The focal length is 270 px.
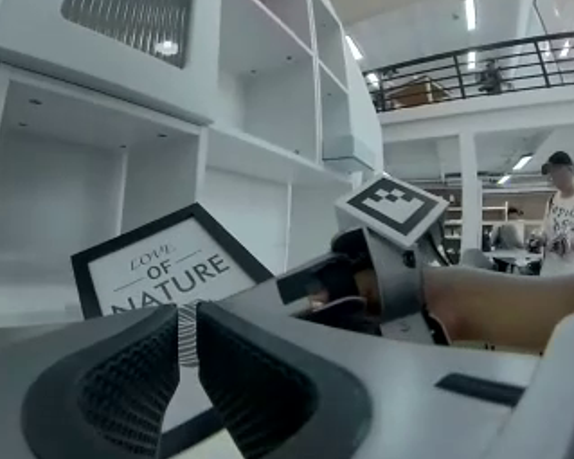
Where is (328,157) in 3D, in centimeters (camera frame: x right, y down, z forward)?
(11.6, -18.8, 74.2)

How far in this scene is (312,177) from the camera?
841 millimetres

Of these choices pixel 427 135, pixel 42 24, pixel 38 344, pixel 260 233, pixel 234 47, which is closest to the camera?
pixel 38 344

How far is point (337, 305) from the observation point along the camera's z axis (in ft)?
0.597

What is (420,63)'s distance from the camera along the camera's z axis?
4.628 metres

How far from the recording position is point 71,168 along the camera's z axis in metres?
0.386

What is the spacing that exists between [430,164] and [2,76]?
6.143 meters

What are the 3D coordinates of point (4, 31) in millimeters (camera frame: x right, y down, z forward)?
(-239, -174, 110)

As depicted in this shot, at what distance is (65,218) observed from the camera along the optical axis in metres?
0.391

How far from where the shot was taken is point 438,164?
5288 mm

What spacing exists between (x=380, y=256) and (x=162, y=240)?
0.620 feet

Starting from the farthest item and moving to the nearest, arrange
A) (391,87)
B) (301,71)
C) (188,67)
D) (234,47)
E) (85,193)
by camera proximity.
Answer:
(391,87)
(301,71)
(234,47)
(85,193)
(188,67)

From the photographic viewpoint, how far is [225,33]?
557mm

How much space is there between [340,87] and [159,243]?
0.882m

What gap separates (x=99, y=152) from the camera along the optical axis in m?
0.432

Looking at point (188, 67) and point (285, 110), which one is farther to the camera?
point (285, 110)

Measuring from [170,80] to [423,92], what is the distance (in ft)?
16.945

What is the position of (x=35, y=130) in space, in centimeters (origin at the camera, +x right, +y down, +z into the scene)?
(-39.4, -14.9, 28.7)

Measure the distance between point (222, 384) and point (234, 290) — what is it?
0.414ft

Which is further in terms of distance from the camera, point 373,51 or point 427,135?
point 373,51

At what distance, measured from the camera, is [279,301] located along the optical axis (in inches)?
7.16

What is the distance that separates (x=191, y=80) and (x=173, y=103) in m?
0.053

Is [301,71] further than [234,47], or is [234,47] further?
[301,71]
